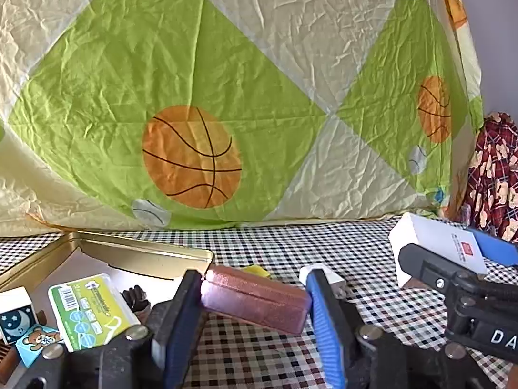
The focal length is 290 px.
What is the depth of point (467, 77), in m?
0.583
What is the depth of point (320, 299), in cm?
9.6
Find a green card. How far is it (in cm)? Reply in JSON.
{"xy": [91, 311], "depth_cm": 15.8}
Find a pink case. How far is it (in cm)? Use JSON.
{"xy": [256, 299], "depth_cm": 10.2}
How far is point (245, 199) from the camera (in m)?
0.476
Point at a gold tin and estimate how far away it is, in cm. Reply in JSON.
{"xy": [148, 254], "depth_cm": 31.6}
